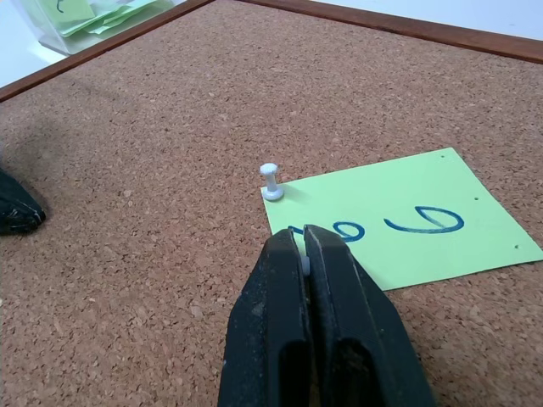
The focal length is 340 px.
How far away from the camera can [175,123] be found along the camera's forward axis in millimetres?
172

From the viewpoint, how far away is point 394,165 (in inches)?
5.08

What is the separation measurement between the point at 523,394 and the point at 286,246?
0.064 meters

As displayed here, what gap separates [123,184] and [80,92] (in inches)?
4.30

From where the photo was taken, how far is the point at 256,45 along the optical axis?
0.717 feet

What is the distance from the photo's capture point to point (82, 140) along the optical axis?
175 mm

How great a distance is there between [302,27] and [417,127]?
12.9 centimetres

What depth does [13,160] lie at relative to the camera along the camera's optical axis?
173 mm

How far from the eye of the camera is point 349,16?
0.223 meters

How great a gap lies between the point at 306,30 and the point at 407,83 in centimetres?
9.1

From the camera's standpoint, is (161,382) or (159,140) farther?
(159,140)

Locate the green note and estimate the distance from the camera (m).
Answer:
(406,221), 0.112 m

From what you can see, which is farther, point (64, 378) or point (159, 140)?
point (159, 140)

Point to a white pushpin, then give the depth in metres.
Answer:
[269, 181], 0.121 metres

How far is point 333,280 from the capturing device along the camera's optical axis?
72 mm

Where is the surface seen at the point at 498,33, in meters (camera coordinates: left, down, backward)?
(-0.124, -0.092, -0.178)

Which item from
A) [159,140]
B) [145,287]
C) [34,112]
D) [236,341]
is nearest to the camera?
[236,341]

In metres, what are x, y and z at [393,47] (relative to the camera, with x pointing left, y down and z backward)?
(-0.072, -0.091, -0.191)

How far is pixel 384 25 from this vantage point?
0.207 metres
